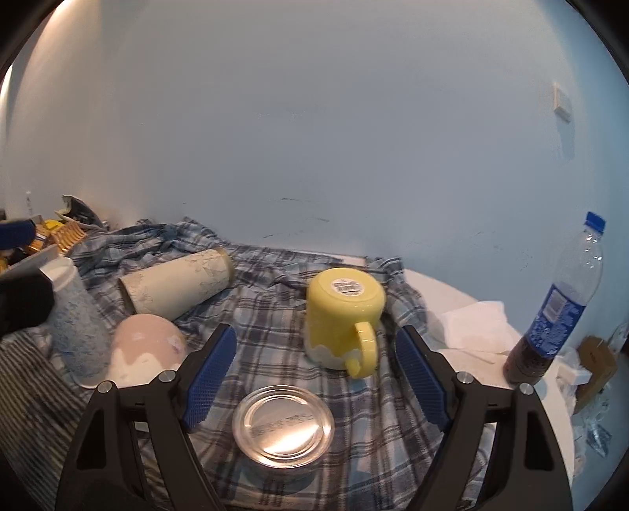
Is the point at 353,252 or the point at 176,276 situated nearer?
the point at 176,276

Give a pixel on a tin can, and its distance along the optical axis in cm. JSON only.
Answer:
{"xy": [283, 429], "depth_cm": 12.7}

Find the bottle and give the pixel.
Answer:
[558, 307]

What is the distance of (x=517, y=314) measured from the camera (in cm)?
55.6

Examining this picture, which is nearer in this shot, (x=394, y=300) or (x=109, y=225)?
(x=394, y=300)

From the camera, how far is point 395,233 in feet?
1.620

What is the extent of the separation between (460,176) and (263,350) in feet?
1.620

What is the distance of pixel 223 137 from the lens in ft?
1.402

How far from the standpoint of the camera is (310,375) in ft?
0.792

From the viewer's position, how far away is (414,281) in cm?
45.1

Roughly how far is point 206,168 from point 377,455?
0.559 meters

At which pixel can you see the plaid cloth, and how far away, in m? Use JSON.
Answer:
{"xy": [275, 334], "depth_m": 0.296}

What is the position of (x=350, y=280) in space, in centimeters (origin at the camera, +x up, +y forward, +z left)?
(-2.0, 25.6, -3.9)

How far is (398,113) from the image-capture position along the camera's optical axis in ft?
1.251

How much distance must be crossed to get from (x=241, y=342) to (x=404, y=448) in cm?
21.9

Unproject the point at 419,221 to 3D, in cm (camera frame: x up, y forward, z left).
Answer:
(8.8, 47.6, -22.5)

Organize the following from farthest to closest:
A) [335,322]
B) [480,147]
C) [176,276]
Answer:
[480,147] → [176,276] → [335,322]

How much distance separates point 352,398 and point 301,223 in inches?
14.51

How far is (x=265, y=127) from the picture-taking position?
416 millimetres

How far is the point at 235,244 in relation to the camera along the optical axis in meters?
0.531
